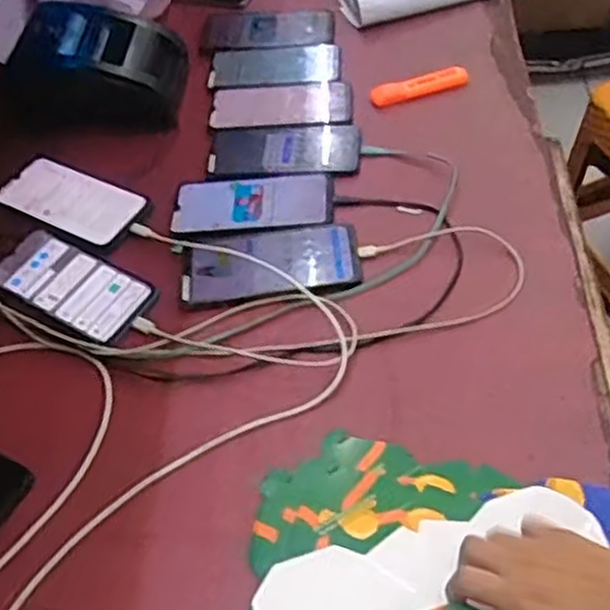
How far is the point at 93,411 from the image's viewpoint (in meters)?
0.683

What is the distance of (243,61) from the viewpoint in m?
0.964

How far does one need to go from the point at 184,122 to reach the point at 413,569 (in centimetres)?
56.7

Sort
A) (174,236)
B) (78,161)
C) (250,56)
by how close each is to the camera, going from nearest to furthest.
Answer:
(174,236)
(78,161)
(250,56)

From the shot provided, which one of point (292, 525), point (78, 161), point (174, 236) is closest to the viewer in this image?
point (292, 525)

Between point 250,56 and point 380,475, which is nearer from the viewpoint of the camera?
point 380,475

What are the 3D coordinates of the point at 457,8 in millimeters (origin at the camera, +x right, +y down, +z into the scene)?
(207, -402, 1005)

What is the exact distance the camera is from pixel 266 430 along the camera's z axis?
652 mm

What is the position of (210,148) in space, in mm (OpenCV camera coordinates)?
(-106, -178, 872)

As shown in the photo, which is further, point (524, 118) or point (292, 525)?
point (524, 118)

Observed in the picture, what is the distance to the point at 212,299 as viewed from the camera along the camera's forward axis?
741mm

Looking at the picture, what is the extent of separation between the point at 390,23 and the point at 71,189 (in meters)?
0.461

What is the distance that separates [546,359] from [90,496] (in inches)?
15.51

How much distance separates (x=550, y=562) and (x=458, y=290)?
0.280m

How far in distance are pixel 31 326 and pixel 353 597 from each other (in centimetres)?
38.3

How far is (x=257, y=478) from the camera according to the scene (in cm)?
62.7

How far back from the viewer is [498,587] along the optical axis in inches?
19.59

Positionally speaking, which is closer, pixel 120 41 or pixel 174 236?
pixel 174 236

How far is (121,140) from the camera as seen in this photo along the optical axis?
891 millimetres

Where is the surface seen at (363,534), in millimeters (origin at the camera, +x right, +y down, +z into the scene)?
(44, 168, 582)

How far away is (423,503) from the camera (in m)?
0.592

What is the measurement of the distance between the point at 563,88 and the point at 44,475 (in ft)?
6.216

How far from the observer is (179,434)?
670mm
